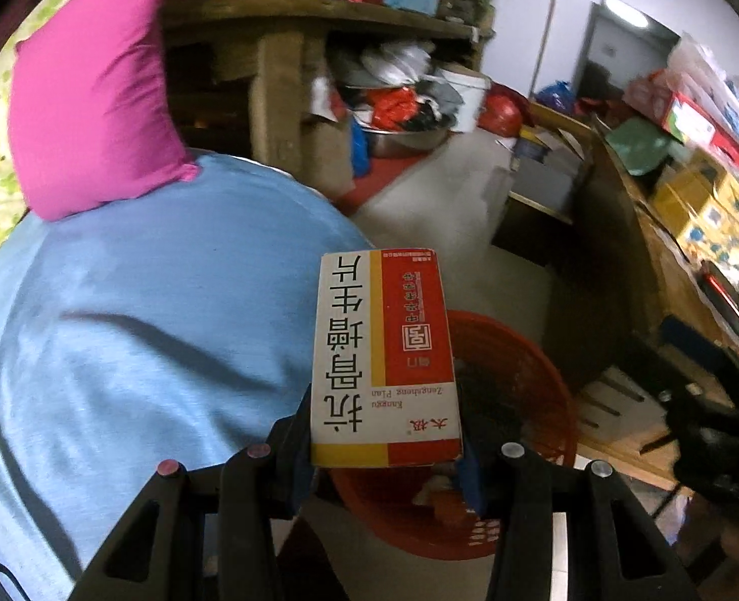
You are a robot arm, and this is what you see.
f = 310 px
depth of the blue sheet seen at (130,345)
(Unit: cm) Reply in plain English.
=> The blue sheet seen at (130,345) has a depth from the camera of 18.1 centimeters.
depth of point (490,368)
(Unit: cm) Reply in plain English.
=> Point (490,368) has a depth from the camera of 33.4 centimeters.
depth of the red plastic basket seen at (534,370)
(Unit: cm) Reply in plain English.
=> The red plastic basket seen at (534,370) has a depth from the camera of 29.0 centimeters.
